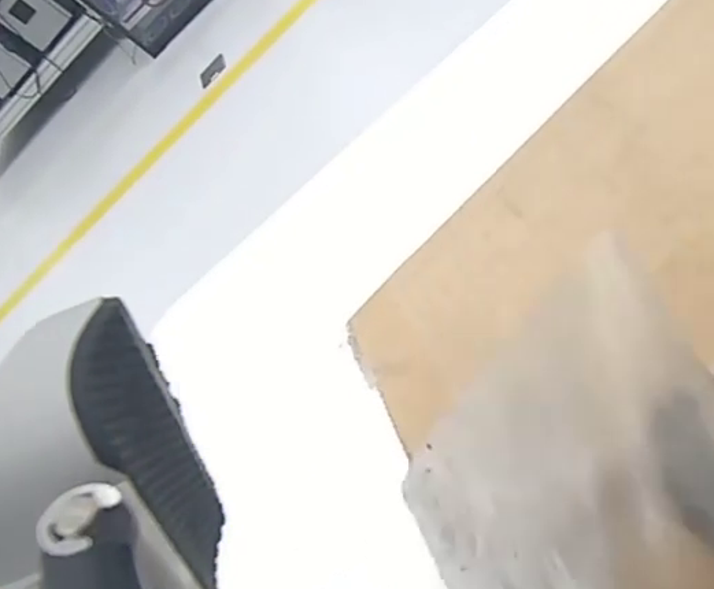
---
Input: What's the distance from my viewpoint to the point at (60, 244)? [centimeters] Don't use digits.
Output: Two hundred sixty-four centimetres.
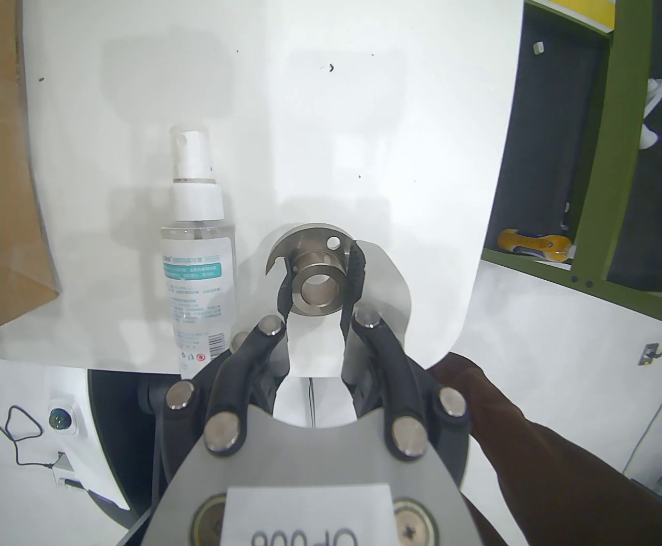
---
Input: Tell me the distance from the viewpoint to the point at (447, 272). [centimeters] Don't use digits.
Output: Seventeen centimetres.
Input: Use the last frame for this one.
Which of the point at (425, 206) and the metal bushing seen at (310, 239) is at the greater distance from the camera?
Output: The point at (425, 206).
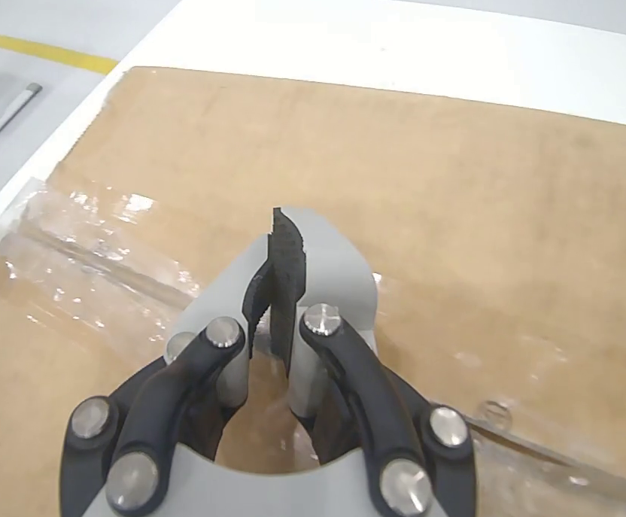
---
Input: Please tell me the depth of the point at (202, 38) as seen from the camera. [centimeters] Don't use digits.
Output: Forty-seven centimetres.
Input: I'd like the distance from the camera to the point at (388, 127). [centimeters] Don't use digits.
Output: Fifteen centimetres.
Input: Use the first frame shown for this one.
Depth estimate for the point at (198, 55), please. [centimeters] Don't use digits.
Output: Two hundred sixty-two centimetres.
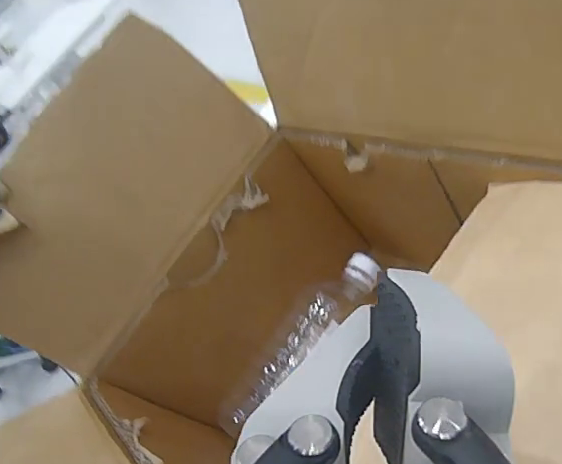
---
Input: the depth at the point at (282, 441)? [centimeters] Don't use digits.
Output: Eight centimetres.
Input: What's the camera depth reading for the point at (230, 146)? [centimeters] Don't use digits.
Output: Thirty-eight centimetres.
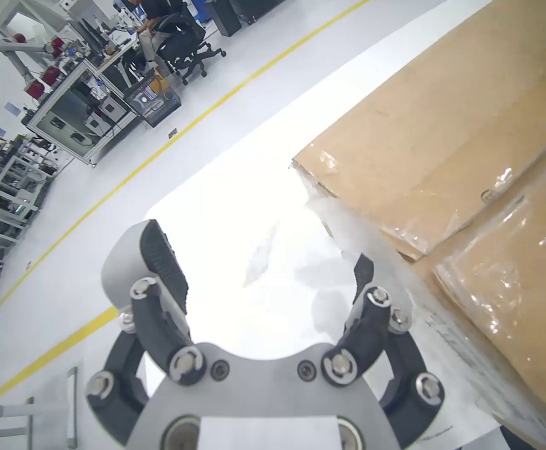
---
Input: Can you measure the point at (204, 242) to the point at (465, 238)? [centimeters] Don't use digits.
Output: Thirty-eight centimetres.
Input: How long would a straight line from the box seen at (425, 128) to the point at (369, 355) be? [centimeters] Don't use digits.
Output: Fifteen centimetres.
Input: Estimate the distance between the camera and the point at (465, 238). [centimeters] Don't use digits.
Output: Ten centimetres.
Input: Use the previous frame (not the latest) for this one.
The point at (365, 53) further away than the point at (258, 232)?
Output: Nope.
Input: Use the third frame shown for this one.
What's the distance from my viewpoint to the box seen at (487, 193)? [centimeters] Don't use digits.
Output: Thirteen centimetres.
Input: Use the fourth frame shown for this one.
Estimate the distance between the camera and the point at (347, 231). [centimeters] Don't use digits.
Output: Forty-four centimetres.
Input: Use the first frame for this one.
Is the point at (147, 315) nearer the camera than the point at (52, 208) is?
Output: Yep.
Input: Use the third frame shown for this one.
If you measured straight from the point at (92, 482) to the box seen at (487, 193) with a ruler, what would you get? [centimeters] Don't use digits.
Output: Fourteen centimetres.
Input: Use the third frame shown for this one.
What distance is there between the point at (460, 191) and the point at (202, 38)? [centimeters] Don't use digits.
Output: Forty-nine centimetres.
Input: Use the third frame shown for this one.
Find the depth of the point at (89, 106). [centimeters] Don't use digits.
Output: Forty-six centimetres.
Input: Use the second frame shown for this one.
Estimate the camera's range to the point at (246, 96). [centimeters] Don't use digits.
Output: Fourteen centimetres.
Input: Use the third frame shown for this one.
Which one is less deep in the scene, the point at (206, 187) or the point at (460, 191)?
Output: The point at (460, 191).
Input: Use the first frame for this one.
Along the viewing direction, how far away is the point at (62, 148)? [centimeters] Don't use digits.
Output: Three hundred twelve centimetres.
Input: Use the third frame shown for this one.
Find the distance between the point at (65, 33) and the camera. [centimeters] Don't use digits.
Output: One hundred seventy-four centimetres.
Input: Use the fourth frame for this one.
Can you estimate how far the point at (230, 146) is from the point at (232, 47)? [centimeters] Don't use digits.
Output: Two hundred sixty-two centimetres.
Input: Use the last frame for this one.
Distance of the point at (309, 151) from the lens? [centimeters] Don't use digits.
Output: Seventeen centimetres.
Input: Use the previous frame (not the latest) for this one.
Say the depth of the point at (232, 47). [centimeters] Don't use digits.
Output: Two hundred eighty-three centimetres.
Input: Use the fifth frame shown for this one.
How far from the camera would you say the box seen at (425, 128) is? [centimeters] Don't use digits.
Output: Thirteen centimetres.
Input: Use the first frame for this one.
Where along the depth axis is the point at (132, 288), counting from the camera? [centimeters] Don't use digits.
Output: Two hundred twelve centimetres.
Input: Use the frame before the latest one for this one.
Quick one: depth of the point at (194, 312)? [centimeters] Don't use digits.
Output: Thirty-eight centimetres.
